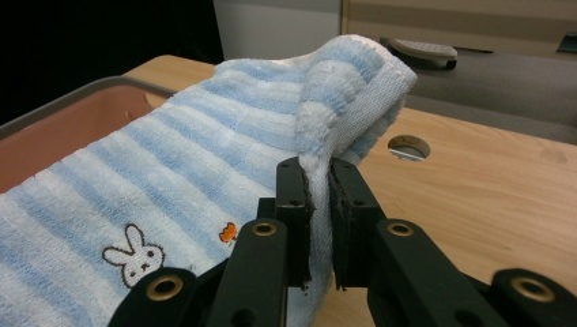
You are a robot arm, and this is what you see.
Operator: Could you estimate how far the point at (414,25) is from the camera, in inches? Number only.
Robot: 47.5
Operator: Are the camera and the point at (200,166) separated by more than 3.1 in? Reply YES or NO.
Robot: YES
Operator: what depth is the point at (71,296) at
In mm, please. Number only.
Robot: 100
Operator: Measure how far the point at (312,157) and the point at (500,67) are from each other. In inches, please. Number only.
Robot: 77.7
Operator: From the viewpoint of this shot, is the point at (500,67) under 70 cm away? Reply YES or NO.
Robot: NO
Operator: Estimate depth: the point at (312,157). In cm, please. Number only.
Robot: 10.5
